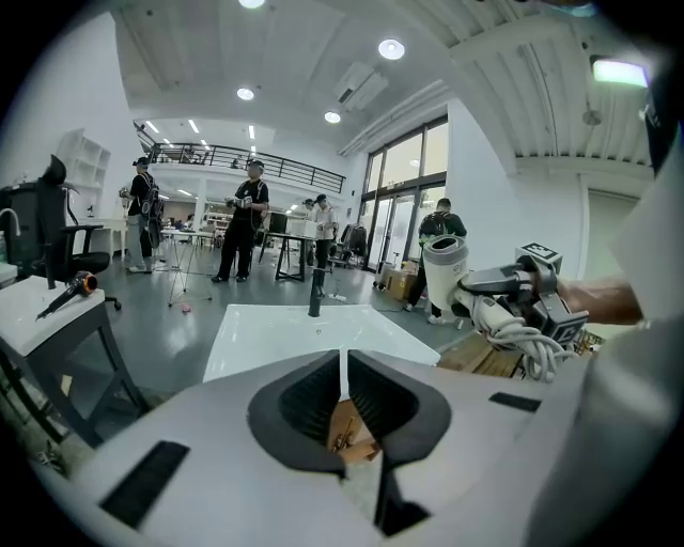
Q1. How far is the counter seen at (279, 333) from the dryer seen at (448, 269)?
A1. ~0.44 metres

Q2. What is the Euclidean distance between point (459, 271) and point (340, 340)?
A2. ~0.38 metres

Q3. In this image, is point (340, 340) over 0.74 metres away from the camera? (yes/no)
A3. no

Q4. Work out how far point (251, 280) is from point (323, 133).
A4. ~6.17 metres

Q5. Range to the counter seen at (279, 333)?
A5. ~0.43 metres

Q6. So how far away from us is the dryer seen at (448, 269) in this picture?
A6. ~0.20 metres

